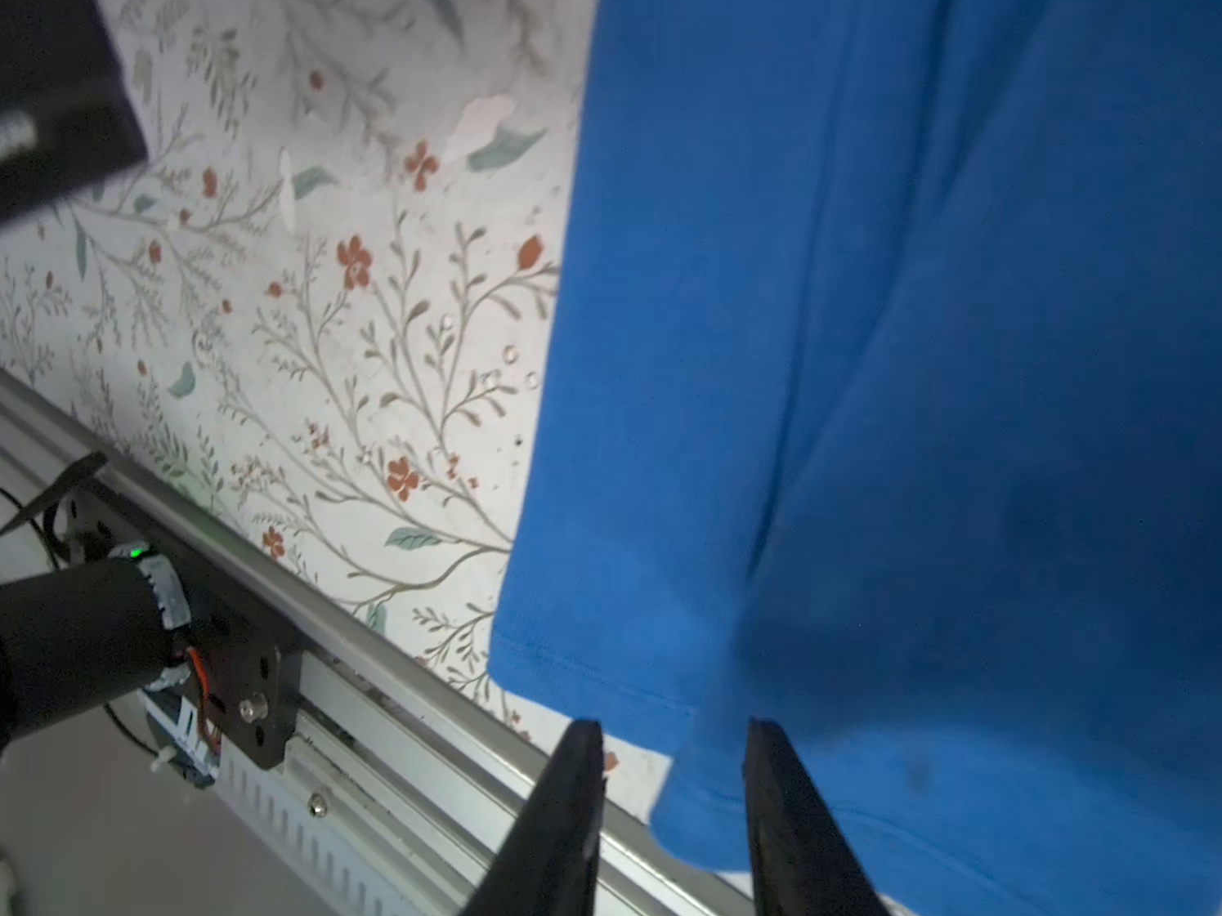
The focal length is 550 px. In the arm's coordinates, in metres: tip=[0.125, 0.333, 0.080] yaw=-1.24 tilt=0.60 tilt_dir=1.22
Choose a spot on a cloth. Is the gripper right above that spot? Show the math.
Cloth: at (987, 533)
Where the gripper would land: (745, 656)
Error right in the picture ≈ 0.048 m
Error up in the picture ≈ 0.030 m
Picture right, in the arm's axes = (cos(yaw), sin(yaw)) = (cos(-1.24), sin(-1.24)) = (0.325, -0.946)
Picture up, in the arm's axes = (-sin(yaw), cos(yaw)) = (0.946, 0.325)
Move = error right × picture right + error up × picture up = 0.048 × (0.325, -0.946) + 0.030 × (0.946, 0.325) = (0.044, -0.036) m
New position = tip + move = (0.125, 0.333) + (0.044, -0.036) = (0.169, 0.297) m
Distance to move = √(0.044² + (-0.036)²) = 0.057 m
Lined up (within 0.02 m)? 0.057 ≥ 0.02, so no
